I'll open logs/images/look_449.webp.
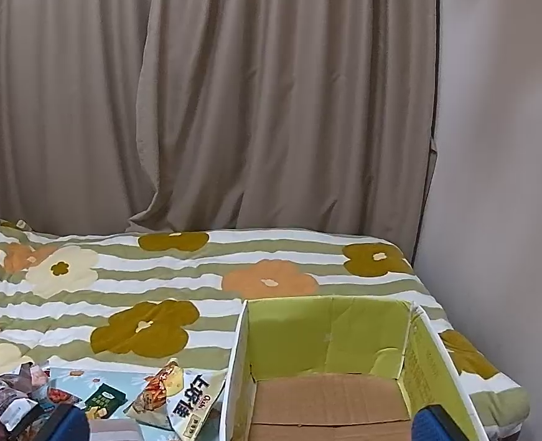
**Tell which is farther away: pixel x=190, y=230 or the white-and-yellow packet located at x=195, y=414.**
pixel x=190, y=230

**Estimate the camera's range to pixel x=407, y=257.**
1.57 m

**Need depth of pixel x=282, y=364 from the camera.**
0.49 m

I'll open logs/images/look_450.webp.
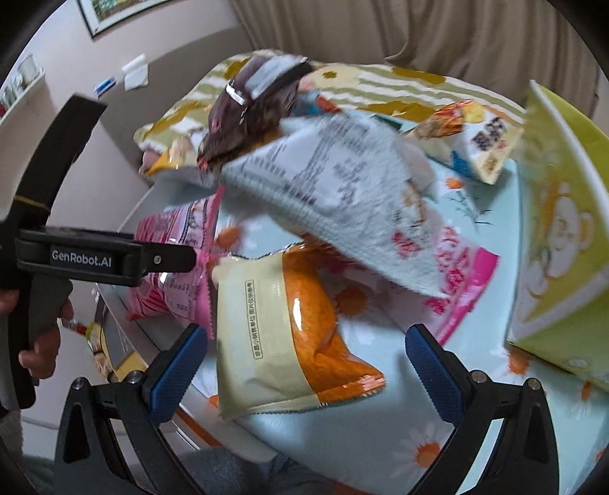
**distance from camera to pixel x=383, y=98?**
0.63 m

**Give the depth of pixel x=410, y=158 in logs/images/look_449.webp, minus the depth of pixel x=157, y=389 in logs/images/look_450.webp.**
1.41 m

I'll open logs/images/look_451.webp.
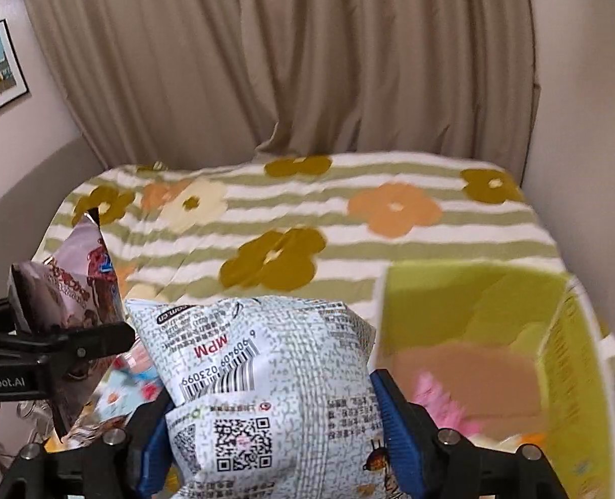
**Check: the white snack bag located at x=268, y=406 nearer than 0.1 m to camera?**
yep

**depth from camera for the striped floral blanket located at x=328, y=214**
0.92 m

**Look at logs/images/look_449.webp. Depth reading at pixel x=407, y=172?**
1.49 m

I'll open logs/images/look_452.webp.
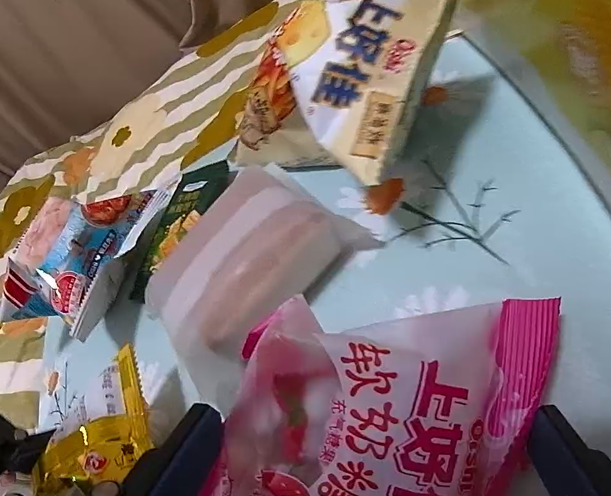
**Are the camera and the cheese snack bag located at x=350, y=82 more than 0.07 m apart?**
yep

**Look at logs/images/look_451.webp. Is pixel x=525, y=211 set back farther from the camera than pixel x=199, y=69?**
nope

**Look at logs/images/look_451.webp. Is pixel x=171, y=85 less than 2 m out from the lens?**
yep

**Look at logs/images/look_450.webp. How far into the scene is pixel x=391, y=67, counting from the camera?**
0.76 m

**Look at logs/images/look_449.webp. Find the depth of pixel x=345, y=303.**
0.50 m

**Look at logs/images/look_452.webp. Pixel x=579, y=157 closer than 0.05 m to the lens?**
nope

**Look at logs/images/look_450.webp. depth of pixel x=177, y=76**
0.80 m

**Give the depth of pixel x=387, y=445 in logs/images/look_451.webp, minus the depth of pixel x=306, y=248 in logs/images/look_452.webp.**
-0.07 m

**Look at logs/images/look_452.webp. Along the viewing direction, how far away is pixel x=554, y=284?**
0.12 m

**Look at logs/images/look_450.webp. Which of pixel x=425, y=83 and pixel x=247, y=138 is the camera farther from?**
pixel x=425, y=83

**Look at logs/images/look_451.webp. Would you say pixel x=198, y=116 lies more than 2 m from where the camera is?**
nope

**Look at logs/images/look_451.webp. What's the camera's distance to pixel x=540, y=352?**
0.30 m

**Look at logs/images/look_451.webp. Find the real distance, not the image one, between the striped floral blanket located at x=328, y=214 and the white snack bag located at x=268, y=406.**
0.86 m

